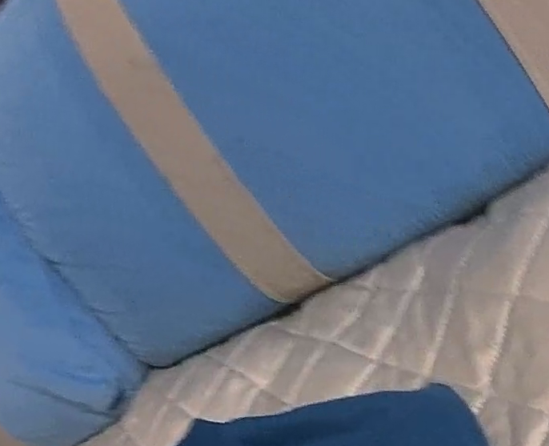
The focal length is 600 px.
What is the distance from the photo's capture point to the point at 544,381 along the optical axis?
22.2 centimetres

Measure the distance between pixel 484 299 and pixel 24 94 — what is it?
33.7cm

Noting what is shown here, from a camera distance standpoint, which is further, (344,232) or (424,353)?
(344,232)

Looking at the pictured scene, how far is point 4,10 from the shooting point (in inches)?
16.12

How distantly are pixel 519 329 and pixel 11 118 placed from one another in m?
0.371

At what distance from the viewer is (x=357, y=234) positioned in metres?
0.358

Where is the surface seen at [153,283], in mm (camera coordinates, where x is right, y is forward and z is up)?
(-87, 420, -41)

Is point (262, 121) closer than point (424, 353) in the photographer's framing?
No

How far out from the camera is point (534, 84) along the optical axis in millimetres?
290

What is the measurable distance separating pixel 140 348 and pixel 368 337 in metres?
0.211

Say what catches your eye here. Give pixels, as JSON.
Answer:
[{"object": "blue garment", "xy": [366, 433]}]

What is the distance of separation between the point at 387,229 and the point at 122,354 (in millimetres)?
260

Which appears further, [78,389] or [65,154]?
[78,389]

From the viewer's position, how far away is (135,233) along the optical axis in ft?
1.326

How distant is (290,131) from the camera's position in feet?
1.115

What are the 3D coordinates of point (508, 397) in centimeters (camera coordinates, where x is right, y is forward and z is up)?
(9.9, 23.2, -7.3)

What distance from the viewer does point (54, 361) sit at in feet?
1.561

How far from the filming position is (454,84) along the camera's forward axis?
30.1cm
